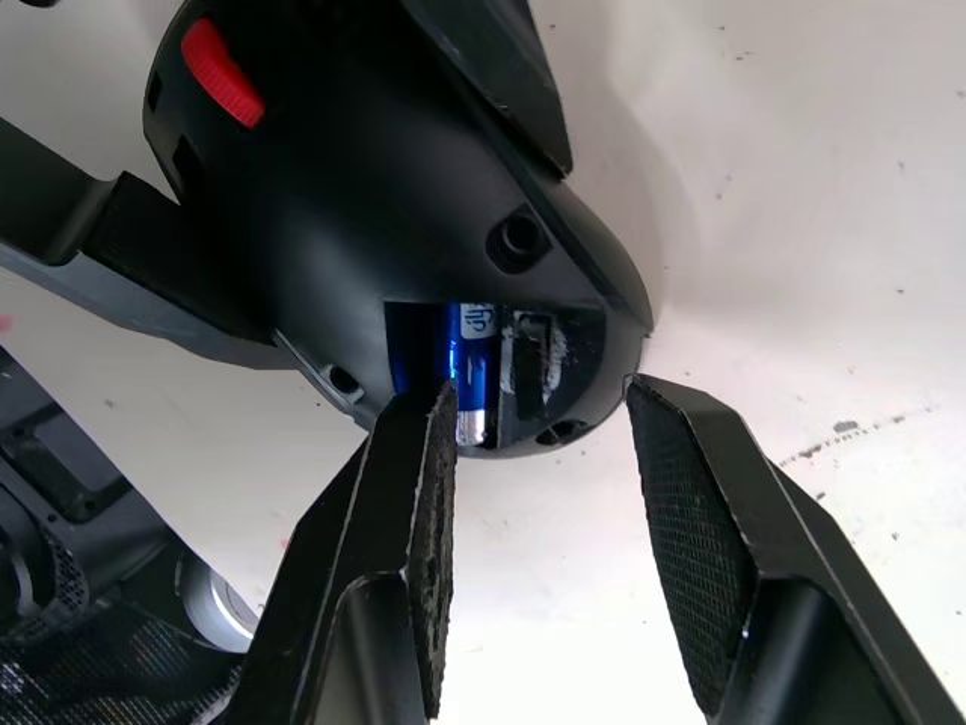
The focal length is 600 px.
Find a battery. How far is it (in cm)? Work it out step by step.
Pixel: (471, 351)
Edge pixels: (444, 374), (498, 374)
Size in pixels = 498 - 444 = 54 px
Actual size ≈ 1.1 cm
Depth = focal length * actual size / size in pixels = 600 * 1.1 / 54 = 12.2 cm
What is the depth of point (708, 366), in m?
0.128
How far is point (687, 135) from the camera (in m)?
0.111
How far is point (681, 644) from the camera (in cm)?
7.8
